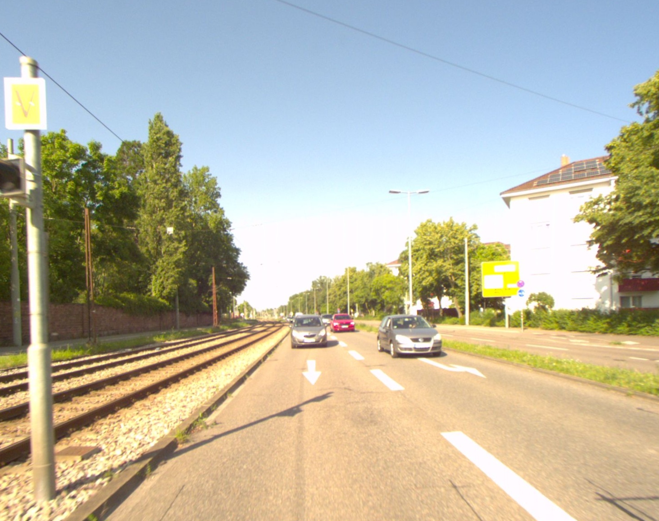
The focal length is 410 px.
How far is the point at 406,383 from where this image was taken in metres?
9.38

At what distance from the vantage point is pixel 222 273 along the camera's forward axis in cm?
7368

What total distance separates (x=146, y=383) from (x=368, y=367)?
6.31m

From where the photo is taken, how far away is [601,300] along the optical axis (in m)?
40.9

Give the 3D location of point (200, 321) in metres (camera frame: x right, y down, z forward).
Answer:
(-18.35, 8.66, 56.24)

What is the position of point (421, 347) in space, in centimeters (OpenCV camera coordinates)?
(311, 304, 1396)

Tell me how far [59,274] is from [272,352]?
15.7 m

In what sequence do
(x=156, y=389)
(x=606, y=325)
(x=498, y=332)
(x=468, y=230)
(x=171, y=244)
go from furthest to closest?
(x=468, y=230)
(x=171, y=244)
(x=498, y=332)
(x=606, y=325)
(x=156, y=389)

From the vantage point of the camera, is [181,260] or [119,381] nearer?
[119,381]

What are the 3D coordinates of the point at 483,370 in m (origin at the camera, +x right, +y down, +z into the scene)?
(4.17, 3.04, 11.14)

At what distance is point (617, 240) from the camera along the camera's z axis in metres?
21.5

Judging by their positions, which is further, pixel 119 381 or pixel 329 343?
pixel 329 343

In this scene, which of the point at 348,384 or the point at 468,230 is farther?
the point at 468,230

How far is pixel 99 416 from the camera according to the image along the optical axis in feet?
21.7

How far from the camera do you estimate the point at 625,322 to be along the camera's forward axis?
24.0m

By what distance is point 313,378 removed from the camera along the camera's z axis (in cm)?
1031

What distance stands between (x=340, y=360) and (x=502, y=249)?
56.2 m

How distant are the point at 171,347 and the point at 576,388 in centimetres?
1912

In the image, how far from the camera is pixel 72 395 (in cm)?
850

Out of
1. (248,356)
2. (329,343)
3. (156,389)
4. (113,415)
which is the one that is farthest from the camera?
(329,343)

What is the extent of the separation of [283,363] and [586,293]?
3831cm

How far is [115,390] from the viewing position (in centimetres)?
919

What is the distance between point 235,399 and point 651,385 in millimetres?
8013
